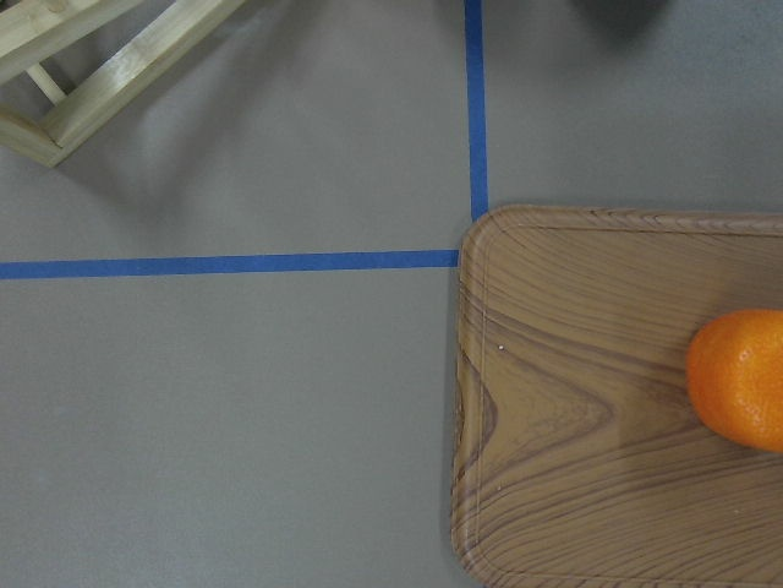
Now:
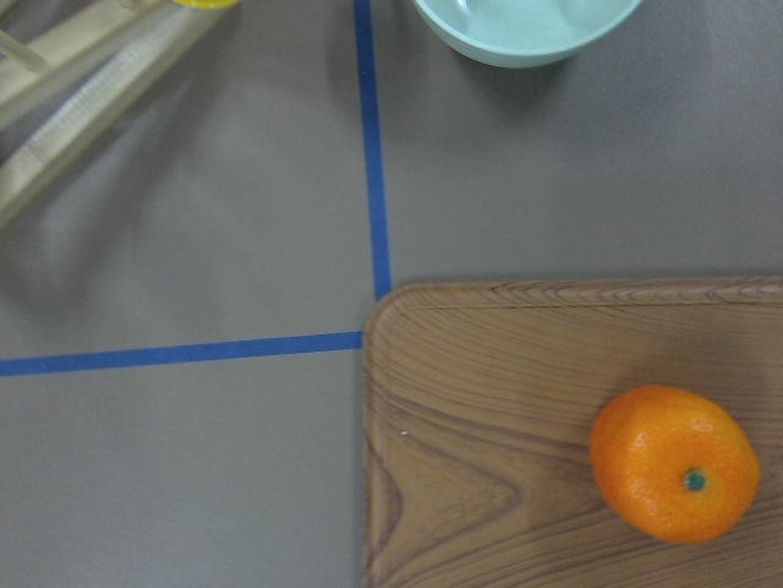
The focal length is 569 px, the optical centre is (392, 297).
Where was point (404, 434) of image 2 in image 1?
[501, 348]
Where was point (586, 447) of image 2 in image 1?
[679, 369]
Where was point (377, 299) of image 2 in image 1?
[474, 219]
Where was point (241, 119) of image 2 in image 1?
[346, 33]
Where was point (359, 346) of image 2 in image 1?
[454, 263]
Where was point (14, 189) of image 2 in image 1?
[116, 85]
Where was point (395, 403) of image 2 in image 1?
[493, 318]
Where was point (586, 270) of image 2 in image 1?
[681, 200]
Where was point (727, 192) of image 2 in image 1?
out of view
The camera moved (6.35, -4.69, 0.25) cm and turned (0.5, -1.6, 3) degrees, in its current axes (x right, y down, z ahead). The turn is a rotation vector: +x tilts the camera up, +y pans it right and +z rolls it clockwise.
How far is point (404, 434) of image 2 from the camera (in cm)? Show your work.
In image 1: (501, 348)
Lens distortion: small
With the camera's turn undone = (501, 348) rotated by (-0.5, 1.6, -3) degrees = (520, 347)
Parallax in x = 520 - 404 = 116 px
Pixels from centre = 520 - 392 = 128 px
Depth = (focal length * move right - pixels from centre * move ahead) / parallax = (569 * 6.35 - 128 * 0.25) / 116 = (3613.15 - 32) / 116 = 3581.15 / 116 = 30.9 cm
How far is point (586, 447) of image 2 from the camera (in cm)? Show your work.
In image 1: (679, 369)
Lens distortion: small
With the camera's turn undone = (679, 369) rotated by (-0.5, 1.6, -3) degrees = (703, 359)
Parallax in x = 703 - 586 = 117 px
Pixels from centre = 703 - 392 = 311 px
Depth = (focal length * move right - pixels from centre * move ahead) / parallax = (569 * 6.35 - 311 * 0.25) / 117 = (3613.15 - 77.75) / 117 = 3535.4 / 117 = 30.2 cm
